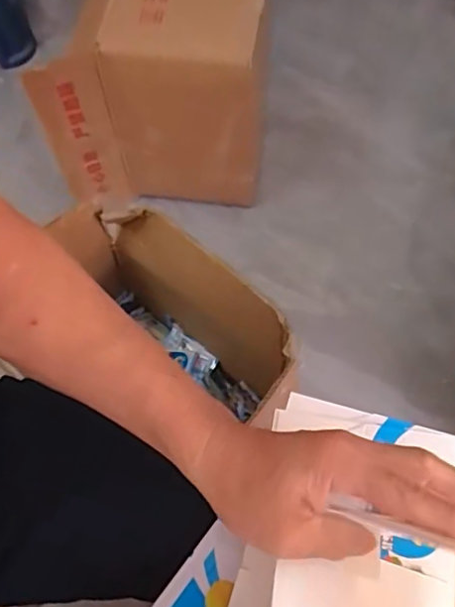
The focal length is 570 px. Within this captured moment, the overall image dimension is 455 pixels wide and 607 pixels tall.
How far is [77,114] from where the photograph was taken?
1033 millimetres

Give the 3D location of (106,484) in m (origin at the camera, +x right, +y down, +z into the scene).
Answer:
(-0.094, 0.142, 0.440)

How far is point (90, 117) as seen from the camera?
1.034 meters

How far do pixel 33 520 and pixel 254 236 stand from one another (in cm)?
85.7

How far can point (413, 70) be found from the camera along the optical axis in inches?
55.70

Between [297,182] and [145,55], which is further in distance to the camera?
[297,182]

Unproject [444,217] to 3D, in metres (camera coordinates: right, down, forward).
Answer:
(0.452, -0.175, 1.194)

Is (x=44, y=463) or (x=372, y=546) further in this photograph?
(x=44, y=463)

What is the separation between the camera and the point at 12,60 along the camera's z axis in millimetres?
1392

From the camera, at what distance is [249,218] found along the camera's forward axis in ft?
3.967

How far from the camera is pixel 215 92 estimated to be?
92.1 cm

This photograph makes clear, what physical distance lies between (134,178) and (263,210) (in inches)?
10.53

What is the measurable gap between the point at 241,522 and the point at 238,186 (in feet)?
2.919

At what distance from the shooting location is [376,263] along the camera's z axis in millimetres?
1185

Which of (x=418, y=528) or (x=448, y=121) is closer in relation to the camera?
(x=418, y=528)

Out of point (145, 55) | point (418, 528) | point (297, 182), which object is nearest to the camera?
point (418, 528)

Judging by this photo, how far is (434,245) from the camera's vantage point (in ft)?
3.853

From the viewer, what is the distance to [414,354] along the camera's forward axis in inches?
44.08

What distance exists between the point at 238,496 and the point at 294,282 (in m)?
0.860

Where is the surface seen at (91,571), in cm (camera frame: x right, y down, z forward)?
(-10.9, 21.6, 44.9)

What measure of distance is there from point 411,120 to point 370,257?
33.6 cm

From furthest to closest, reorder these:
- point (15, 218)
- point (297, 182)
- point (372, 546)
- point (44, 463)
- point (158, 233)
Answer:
1. point (297, 182)
2. point (158, 233)
3. point (44, 463)
4. point (15, 218)
5. point (372, 546)

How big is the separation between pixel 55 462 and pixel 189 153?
0.715 m
